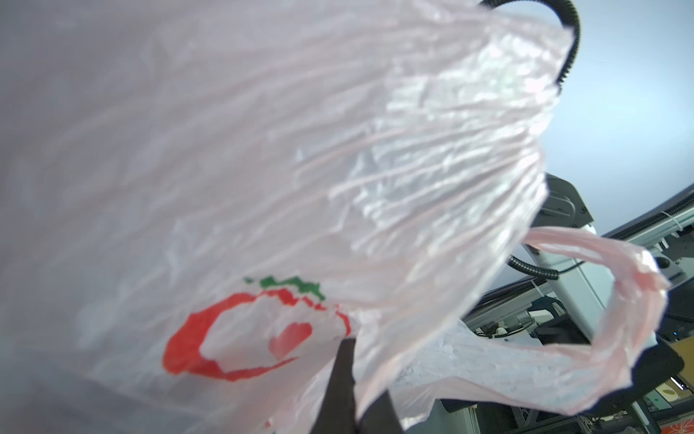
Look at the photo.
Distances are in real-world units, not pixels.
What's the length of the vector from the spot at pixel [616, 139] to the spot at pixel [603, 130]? 4.0 centimeters
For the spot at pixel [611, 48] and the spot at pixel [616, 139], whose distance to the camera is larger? The spot at pixel [616, 139]
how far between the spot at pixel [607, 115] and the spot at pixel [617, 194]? 19.7 centimeters
